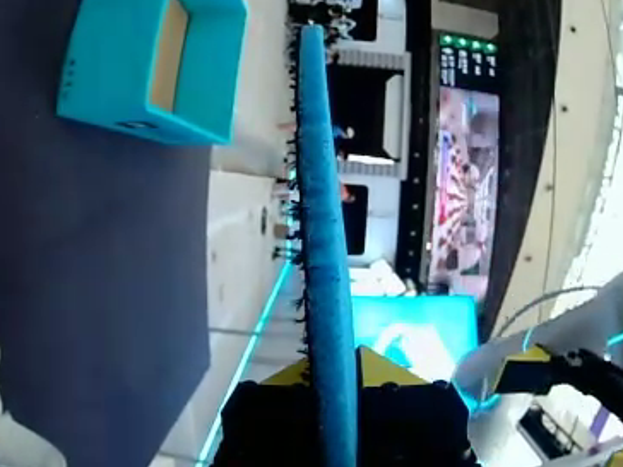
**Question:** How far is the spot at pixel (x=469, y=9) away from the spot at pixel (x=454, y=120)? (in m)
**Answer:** A straight line from the spot at pixel (x=469, y=9) to the spot at pixel (x=454, y=120) would be 2.70 metres long.

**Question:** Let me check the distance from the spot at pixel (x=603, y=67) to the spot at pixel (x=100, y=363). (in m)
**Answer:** The vector from the spot at pixel (x=603, y=67) to the spot at pixel (x=100, y=363) has a length of 6.65 metres.

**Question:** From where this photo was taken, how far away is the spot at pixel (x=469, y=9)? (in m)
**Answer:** The spot at pixel (x=469, y=9) is at a depth of 6.21 metres.

